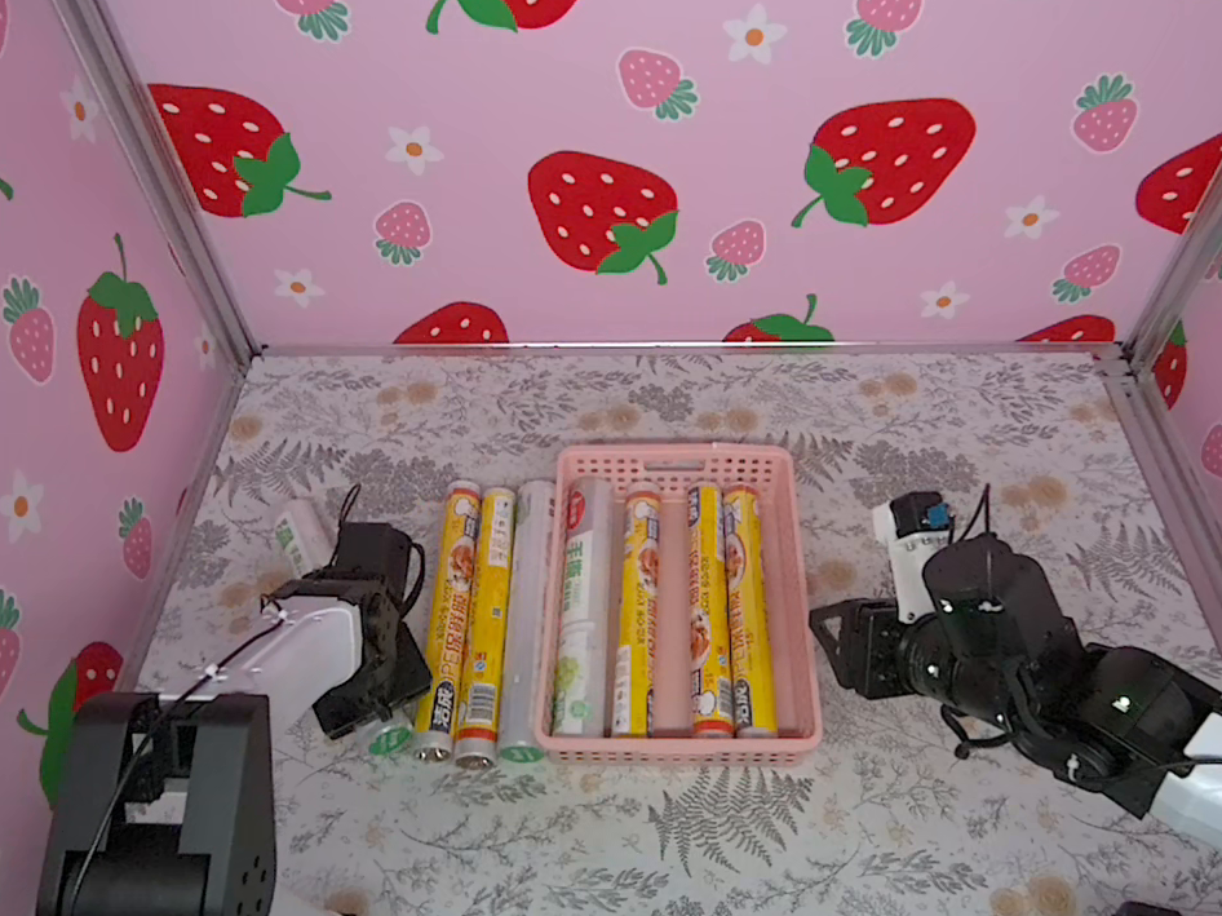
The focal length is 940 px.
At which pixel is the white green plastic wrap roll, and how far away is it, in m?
(589, 565), 0.981 m
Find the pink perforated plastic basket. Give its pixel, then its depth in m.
(776, 468), 1.031 m
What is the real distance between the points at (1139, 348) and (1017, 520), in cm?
36.4
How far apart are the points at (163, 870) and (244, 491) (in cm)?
70.4
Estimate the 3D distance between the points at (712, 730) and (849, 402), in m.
0.485
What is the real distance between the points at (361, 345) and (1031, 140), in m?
0.864
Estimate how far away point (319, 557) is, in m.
1.041
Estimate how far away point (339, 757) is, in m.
0.895
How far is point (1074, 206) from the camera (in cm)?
111.5
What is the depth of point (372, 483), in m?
1.101
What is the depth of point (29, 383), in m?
0.853
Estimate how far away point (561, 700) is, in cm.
88.8
